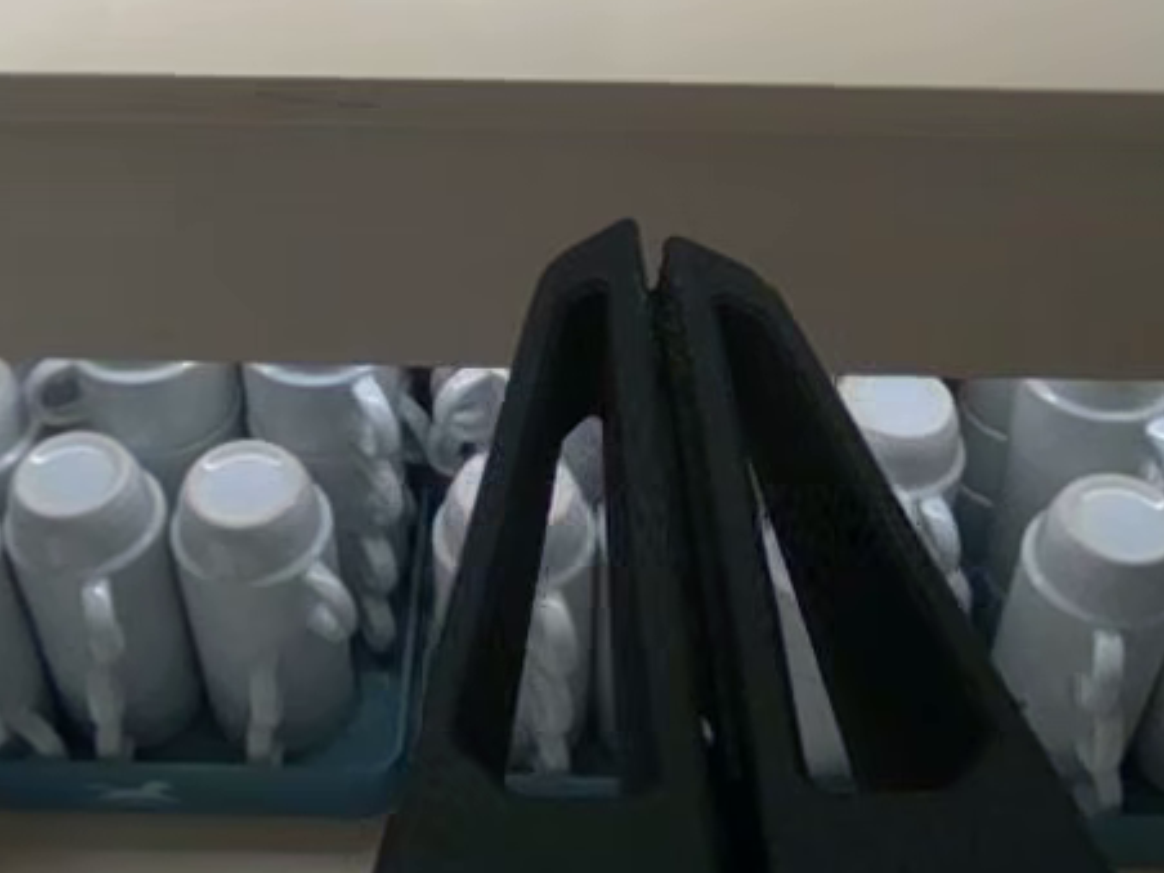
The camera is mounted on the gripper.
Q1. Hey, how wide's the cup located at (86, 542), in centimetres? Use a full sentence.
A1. The real width of the cup located at (86, 542) is roughly 6.8 cm.

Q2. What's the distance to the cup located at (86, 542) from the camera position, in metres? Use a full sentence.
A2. The range from the camera to the cup located at (86, 542) is 0.755 m.

